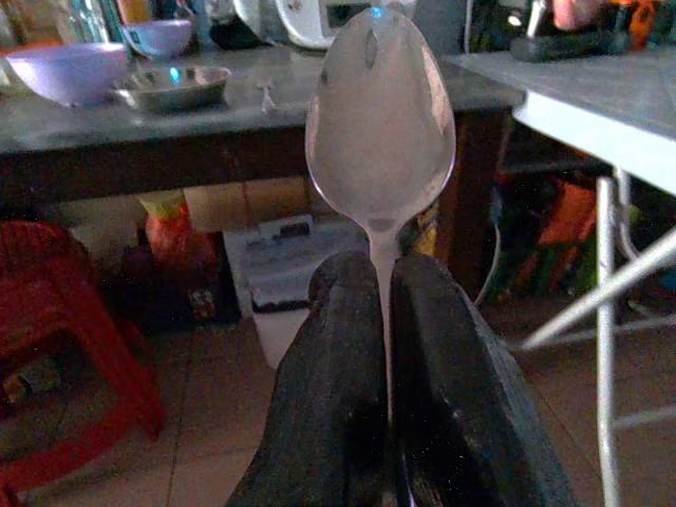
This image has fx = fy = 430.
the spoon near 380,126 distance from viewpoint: 11.9 cm.
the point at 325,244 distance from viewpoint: 104.7 cm.
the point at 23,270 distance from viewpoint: 70.1 cm.
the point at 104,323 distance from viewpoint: 80.2 cm.
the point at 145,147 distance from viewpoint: 50.2 cm.
